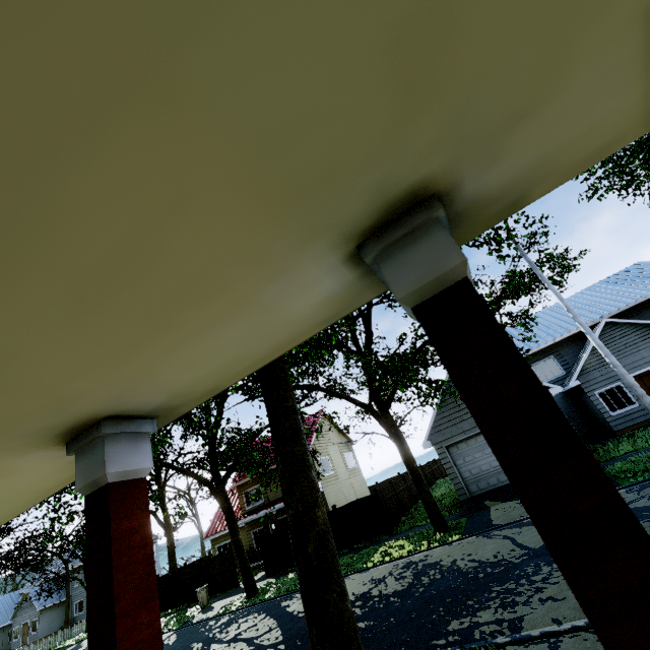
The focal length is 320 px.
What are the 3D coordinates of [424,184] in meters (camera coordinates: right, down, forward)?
(0.21, -0.29, 0.68)

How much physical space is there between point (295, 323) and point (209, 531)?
115 ft

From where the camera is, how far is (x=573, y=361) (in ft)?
70.6

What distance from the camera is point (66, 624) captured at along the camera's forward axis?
105 feet

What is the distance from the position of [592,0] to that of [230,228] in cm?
65

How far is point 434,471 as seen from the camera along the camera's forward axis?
30.0 m

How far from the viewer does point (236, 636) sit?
11.2m

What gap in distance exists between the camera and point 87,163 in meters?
0.42

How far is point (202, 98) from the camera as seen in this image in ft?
1.34

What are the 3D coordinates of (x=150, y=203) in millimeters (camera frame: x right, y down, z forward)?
(-269, -187, 501)

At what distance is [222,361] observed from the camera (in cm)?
103

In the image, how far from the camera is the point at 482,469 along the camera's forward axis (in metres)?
15.7

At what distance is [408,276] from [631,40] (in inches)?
21.0

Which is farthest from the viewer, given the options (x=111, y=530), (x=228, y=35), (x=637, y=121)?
(x=111, y=530)

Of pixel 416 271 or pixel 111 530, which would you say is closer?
pixel 416 271

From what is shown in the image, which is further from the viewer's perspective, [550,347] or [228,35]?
[550,347]

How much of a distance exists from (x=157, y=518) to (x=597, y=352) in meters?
35.3

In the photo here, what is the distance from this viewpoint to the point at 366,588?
10.6m

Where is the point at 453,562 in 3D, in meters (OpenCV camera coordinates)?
(3.84, 7.09, 9.71)

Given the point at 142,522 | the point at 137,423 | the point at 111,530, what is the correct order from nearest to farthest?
the point at 111,530
the point at 142,522
the point at 137,423

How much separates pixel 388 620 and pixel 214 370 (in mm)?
9713

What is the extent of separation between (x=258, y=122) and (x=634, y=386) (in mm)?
15664

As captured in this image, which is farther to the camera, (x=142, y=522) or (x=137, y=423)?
(x=137, y=423)
